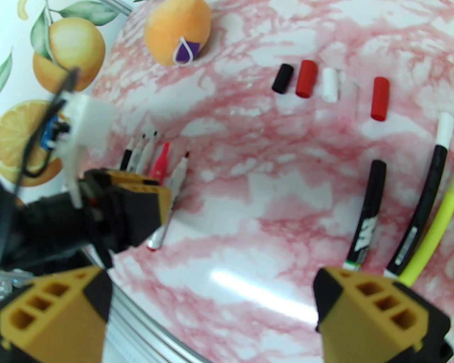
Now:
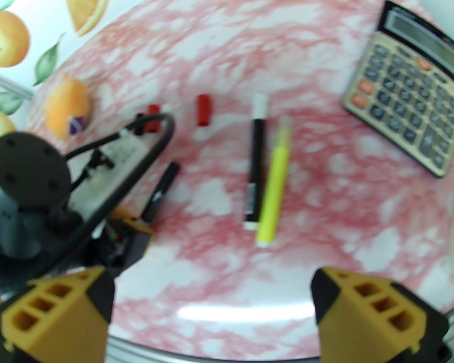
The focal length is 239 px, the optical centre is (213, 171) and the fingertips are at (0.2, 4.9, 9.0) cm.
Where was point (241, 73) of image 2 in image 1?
[425, 74]
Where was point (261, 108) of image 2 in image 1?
[447, 134]
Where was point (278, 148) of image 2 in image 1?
[449, 194]
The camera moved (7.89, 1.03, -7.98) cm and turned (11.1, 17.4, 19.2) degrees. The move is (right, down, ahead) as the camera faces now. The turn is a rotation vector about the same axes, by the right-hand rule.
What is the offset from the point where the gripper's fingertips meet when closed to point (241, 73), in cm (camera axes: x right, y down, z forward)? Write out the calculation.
Match in image 1: (425, 74)
Lens distortion: too large to triangulate
Depth by eye ≈ 27.8 cm
Right of the camera ≈ 3.5 cm
Down from the camera ≈ -12.1 cm
From the fingertips = (right, down, depth) − fingertips = (3.5, -12.1, 27.8) − (0.2, 4.9, 9.0) = (3.3, -17.0, 18.8) cm
Would the fingertips close on that exact spot? no
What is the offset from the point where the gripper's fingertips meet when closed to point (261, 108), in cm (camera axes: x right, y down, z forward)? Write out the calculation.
Match in image 1: (447, 134)
Lens distortion: too large to triangulate
Depth by eye ≈ 24.3 cm
Right of the camera ≈ 5.2 cm
Down from the camera ≈ -6.6 cm
From the fingertips = (right, down, depth) − fingertips = (5.2, -6.6, 24.3) − (0.2, 4.9, 9.0) = (5.0, -11.5, 15.3) cm
Would the fingertips close on that exact spot? no
